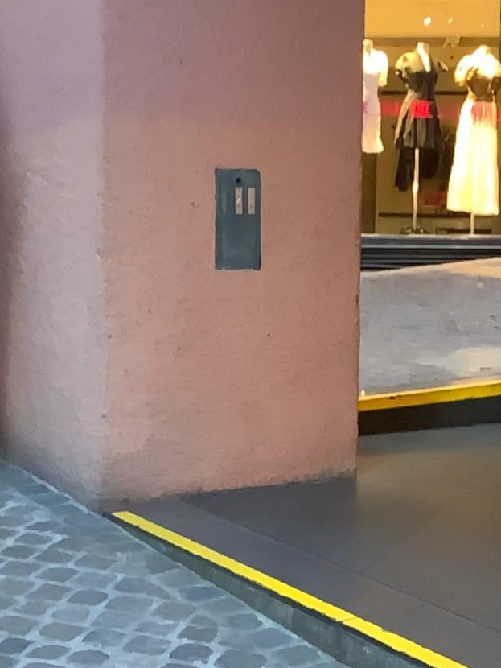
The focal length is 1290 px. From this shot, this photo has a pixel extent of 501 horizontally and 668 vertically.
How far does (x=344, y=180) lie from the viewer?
4.11 m

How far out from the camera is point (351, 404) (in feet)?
14.2

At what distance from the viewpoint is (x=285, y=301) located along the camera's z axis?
13.3ft

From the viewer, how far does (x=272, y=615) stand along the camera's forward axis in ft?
9.82

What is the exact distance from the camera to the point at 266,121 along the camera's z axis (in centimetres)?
396

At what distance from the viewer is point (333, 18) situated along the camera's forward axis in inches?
159

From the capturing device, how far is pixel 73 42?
371 cm

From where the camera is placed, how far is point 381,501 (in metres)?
3.86

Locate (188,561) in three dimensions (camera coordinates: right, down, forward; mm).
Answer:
(-160, 587, 3340)

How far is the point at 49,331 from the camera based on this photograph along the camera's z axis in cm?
396
